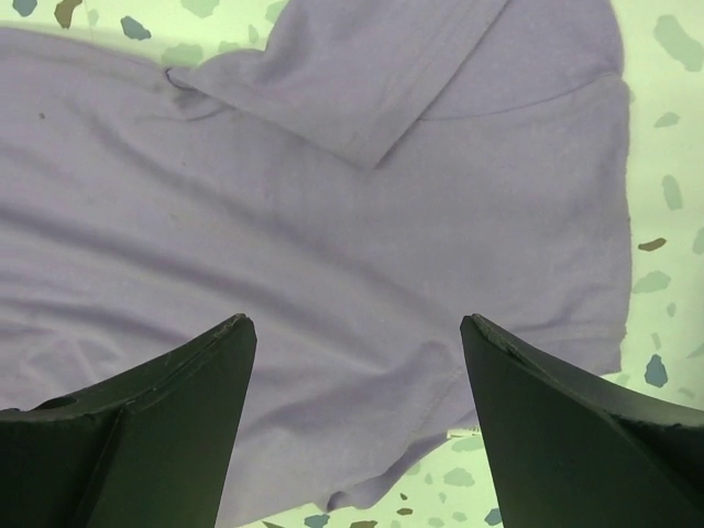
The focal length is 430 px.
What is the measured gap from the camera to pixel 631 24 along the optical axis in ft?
0.666

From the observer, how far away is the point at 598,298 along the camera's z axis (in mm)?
241

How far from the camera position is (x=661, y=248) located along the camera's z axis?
0.759 feet

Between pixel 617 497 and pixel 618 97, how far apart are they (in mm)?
211

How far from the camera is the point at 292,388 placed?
26.9cm

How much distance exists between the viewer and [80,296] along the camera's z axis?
0.259 metres

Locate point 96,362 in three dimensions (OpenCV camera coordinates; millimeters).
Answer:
(-165, 57, 268)

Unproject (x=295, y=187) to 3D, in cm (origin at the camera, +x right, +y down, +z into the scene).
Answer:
(-3.5, -4.5, 23.4)

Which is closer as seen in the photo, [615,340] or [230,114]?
[230,114]

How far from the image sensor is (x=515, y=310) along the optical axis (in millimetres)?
246

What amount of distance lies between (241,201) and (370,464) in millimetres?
184

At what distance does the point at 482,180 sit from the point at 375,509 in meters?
0.225

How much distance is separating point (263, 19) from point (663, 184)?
22.0 centimetres

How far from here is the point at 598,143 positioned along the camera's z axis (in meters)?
0.218

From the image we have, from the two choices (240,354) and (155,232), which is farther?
(155,232)

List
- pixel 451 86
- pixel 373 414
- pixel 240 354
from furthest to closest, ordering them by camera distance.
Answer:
pixel 373 414 → pixel 451 86 → pixel 240 354

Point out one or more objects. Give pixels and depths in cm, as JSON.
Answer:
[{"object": "sleeve", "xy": [374, 77], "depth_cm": 21.6}]

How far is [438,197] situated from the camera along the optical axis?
0.231m
